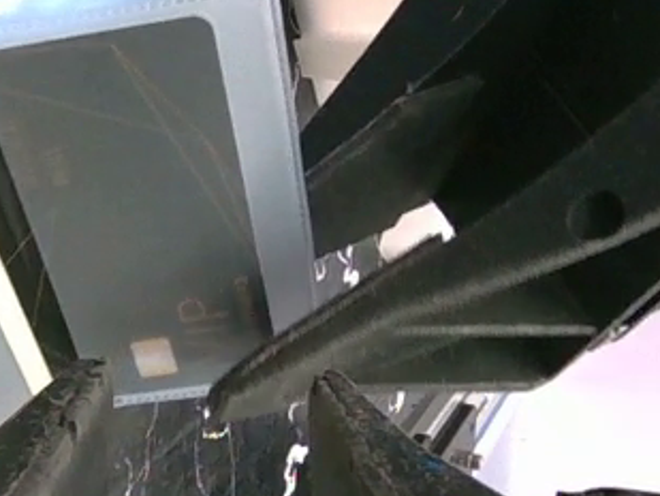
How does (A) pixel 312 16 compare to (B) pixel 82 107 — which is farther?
(A) pixel 312 16

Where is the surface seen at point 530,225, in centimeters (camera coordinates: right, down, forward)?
(3.3, -0.4, 16.2)

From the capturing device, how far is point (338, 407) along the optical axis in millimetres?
122

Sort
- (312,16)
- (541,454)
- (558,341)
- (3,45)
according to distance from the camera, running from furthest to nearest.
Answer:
(541,454) → (312,16) → (558,341) → (3,45)

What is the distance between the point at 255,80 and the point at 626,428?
26.82 inches

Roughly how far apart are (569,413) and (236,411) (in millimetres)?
644

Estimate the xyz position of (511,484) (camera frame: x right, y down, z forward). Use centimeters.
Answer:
(14.5, 19.2, 76.5)

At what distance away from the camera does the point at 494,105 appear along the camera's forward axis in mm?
195

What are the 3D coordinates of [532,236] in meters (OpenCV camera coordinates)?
(0.034, -0.002, 0.162)

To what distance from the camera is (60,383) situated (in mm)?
128

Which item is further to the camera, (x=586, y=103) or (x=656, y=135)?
(x=586, y=103)

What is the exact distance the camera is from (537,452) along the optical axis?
0.801 metres

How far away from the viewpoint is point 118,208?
0.526ft

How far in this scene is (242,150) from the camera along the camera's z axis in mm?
154

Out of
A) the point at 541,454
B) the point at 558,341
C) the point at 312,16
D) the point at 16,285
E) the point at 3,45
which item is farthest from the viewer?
the point at 541,454

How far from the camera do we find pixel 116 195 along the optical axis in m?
0.159

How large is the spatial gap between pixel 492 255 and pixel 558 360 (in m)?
0.055

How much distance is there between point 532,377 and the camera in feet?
0.696

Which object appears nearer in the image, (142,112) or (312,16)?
(142,112)

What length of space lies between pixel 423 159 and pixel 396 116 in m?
0.022

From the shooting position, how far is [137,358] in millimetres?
183

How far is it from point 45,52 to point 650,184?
9.8cm

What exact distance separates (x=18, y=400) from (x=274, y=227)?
0.207 ft
